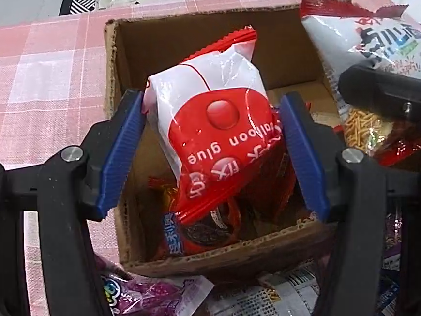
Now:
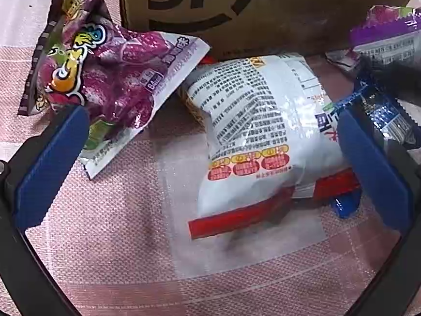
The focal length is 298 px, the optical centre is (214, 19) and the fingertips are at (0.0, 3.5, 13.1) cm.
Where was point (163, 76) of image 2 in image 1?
[180, 300]
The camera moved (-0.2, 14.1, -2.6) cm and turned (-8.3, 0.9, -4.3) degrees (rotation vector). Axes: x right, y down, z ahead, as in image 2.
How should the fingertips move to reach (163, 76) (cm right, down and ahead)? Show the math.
Same point in image 1: (180, 300)
Lens distortion: too large to triangulate
Estimated depth ~ 17.7 cm
Right of the camera = (x - centre x) * depth / focal length = (163 - 214) * 17.7 / 298 = -3.0 cm
Down from the camera = (y - centre y) * depth / focal length = (76 - 19) * 17.7 / 298 = 3.4 cm
Offset = (right, down, depth) - fingertips = (-3.0, 3.4, 17.7) - (0.0, 3.5, 13.1) = (-3.0, -0.1, 4.6) cm
Between the fingers? no
